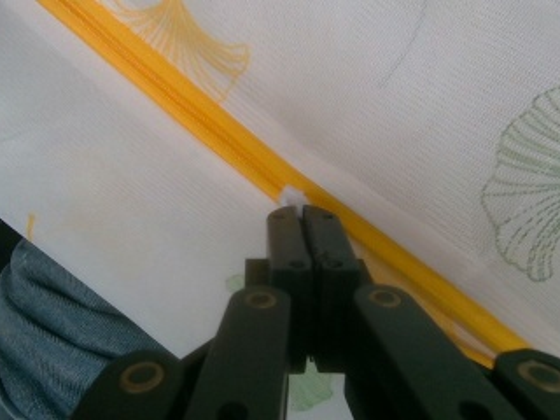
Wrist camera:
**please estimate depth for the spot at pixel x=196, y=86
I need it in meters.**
0.116 m

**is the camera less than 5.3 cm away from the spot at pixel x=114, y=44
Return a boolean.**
false

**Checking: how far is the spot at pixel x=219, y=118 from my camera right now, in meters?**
0.117 m

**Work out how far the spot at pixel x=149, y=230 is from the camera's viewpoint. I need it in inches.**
5.1 in

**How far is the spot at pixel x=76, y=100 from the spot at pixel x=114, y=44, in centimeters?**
2.2 cm

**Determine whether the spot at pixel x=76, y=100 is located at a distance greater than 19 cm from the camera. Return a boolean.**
false

